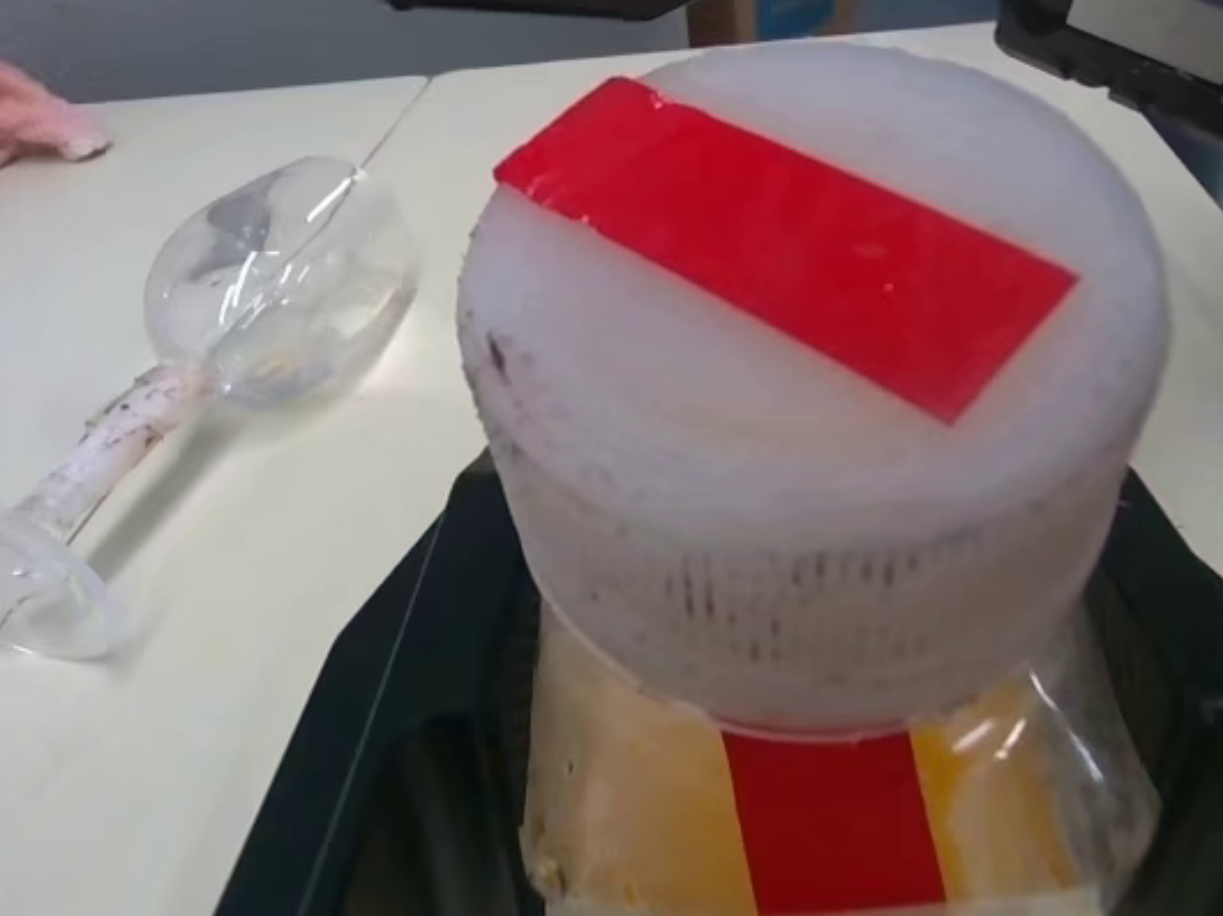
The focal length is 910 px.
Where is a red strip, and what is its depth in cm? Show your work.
Pixel: (831, 813)
Edges: (741, 827), (923, 811)
Span in pixels = sqrt((923 - 741)^2 + (827 - 811)^2) = 183 px
Actual span: about 1.2 cm
Distance = focal length * actual span / span in pixels = 910 * 1.2 / 183 = 6.0 cm
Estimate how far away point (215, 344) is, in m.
0.281
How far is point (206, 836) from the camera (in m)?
0.196
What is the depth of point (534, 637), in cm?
6.5
